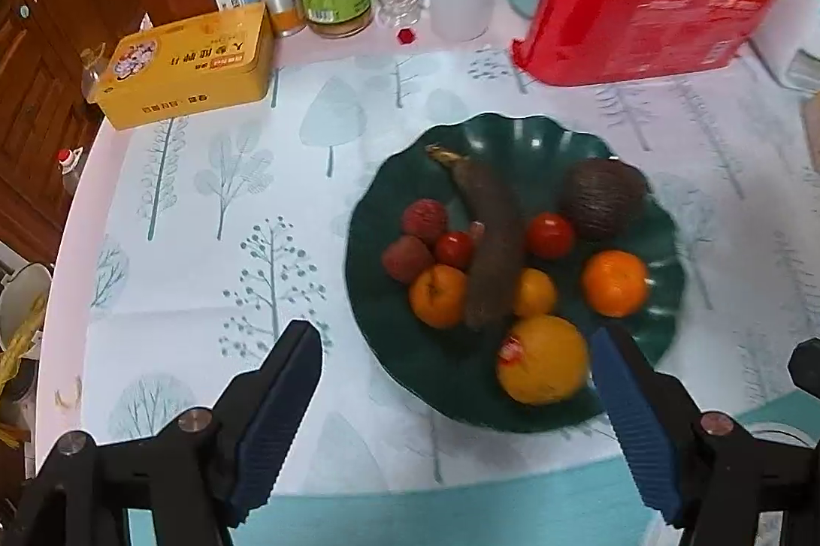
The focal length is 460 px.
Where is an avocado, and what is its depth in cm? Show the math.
Pixel: (601, 194)
Edges: (585, 240), (614, 158)
Size in pixels = √((614 − 585)² + (240 − 158)²) = 87 px
Actual size ≈ 6.2 cm
Distance from the camera = focal length × actual size ÷ size in pixels = 460 × 6.2 ÷ 87 = 32.8 cm
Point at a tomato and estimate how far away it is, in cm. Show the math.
Pixel: (551, 235)
Edges: (527, 230), (573, 242)
Size in pixels = √((573 − 527)² + (242 − 230)²) = 48 px
Actual size ≈ 3.3 cm
Distance from the camera = focal length × actual size ÷ size in pixels = 460 × 3.3 ÷ 48 = 31.6 cm
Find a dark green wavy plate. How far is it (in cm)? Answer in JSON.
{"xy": [446, 367], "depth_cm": 28.4}
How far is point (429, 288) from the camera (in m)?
0.28
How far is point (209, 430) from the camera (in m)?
0.07
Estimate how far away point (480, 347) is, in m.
0.30
